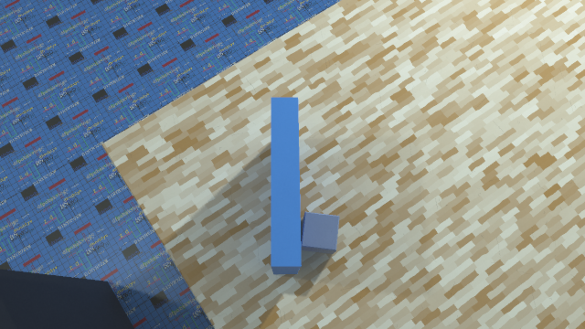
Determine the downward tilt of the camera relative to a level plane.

Roughly 74 deg.

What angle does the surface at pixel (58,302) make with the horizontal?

Roughly 90 deg.

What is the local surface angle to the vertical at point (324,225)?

Roughly 90 deg.

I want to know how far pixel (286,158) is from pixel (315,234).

Roughly 5.6 in.

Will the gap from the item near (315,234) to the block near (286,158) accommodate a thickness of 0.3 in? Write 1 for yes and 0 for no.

0

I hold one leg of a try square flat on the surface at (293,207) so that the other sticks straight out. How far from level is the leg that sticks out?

Roughly 90 deg.

